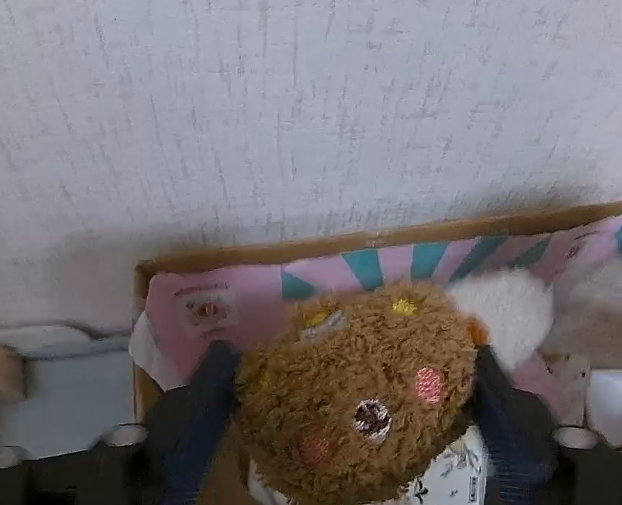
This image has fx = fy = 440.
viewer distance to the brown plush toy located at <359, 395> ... 9.3 cm.
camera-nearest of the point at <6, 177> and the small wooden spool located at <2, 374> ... The point at <6, 177>.
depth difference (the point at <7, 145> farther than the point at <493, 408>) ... 5.2 cm.
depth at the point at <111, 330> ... 24.5 cm.
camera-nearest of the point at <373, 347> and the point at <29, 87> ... The point at <373, 347>.
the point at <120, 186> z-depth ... 16.5 cm.
